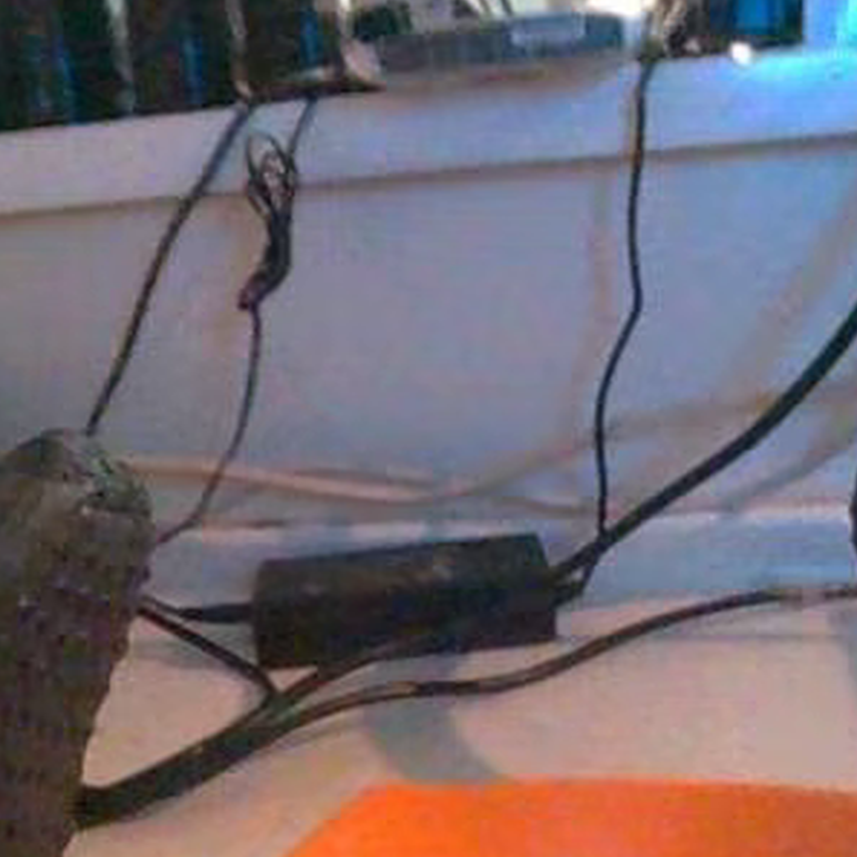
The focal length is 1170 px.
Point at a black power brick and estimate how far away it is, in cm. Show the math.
Position in the image: (480, 592)
Edges: (254, 615), (553, 587)
Apparent size = √((553 - 254)² + (615 - 587)²) = 300 px
Real size ≈ 13.1 cm
Distance = focal length × real size / apparent size = 1170 × 13.1 / 300 = 51.1 cm
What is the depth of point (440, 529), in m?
0.55
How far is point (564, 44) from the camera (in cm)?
44.7
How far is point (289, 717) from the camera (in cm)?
45.6
